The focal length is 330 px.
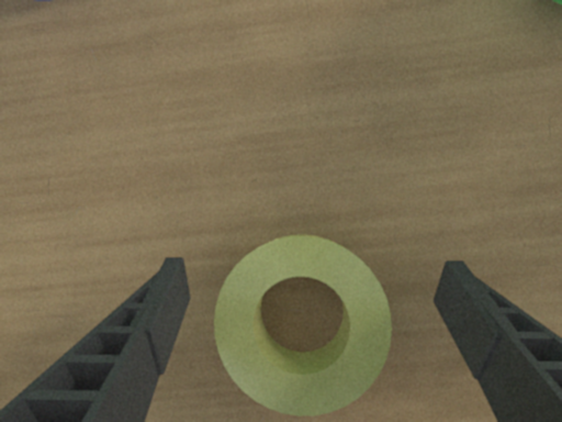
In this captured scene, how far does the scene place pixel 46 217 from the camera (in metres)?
0.136

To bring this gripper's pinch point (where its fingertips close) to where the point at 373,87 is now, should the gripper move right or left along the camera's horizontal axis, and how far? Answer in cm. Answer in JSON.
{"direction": "right", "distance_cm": 2.6}

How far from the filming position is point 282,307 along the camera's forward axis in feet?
0.418

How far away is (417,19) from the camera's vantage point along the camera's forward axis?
0.420 ft

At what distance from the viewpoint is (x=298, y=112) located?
0.427 feet

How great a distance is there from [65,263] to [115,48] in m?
0.091

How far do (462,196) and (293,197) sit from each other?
0.064 meters

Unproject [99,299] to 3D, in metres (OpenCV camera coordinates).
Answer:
(-0.074, 0.036, 0.133)

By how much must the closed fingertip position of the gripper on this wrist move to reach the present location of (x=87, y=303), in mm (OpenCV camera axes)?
(-90, 14, 22)

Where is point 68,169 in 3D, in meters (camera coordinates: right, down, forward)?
(-0.089, -0.017, 0.136)

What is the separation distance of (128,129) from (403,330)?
0.135 metres

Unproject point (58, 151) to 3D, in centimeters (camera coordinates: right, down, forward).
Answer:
(-9.3, -2.5, 13.7)

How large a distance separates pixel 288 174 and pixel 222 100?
0.040 m

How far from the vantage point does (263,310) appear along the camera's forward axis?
0.128 m

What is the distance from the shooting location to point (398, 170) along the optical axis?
0.126 metres

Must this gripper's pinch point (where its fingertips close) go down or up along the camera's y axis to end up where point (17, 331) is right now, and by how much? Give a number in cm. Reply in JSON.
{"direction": "down", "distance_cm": 2.6}

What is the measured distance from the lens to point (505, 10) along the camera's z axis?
0.126 metres

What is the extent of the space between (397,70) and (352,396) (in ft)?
0.390

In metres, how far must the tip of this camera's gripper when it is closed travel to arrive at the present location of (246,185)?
0.046

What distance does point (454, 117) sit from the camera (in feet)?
0.412

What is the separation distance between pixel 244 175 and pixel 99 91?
0.071 metres

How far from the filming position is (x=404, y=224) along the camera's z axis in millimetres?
125
